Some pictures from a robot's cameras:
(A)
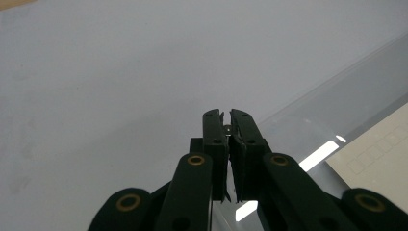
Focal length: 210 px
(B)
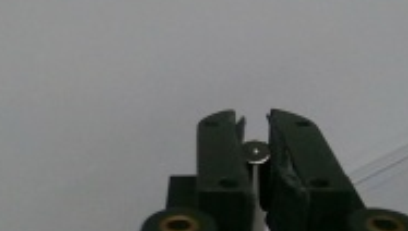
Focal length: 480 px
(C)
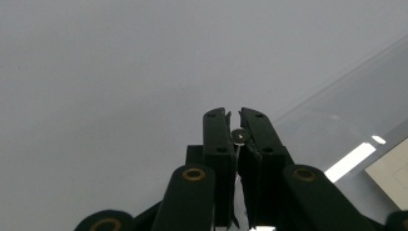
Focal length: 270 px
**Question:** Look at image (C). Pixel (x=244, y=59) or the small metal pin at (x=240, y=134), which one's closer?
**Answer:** small metal pin at (x=240, y=134)

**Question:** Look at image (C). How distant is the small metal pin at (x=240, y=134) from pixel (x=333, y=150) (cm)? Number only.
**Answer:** 9

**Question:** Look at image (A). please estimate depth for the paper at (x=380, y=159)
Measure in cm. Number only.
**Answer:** 16

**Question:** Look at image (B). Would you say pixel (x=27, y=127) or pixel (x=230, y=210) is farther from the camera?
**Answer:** pixel (x=27, y=127)

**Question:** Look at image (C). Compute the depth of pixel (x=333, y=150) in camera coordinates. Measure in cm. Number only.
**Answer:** 16

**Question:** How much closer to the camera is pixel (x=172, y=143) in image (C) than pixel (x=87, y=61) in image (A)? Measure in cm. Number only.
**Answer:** 4

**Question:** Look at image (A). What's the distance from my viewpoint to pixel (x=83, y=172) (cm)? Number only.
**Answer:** 14

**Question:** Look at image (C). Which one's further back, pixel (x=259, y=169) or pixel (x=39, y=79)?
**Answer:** pixel (x=39, y=79)

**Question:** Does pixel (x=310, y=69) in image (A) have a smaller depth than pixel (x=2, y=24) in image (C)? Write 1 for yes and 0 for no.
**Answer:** 0

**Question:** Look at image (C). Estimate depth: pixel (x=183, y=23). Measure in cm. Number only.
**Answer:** 18

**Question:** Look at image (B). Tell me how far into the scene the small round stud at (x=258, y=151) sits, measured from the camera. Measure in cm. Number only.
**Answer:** 10

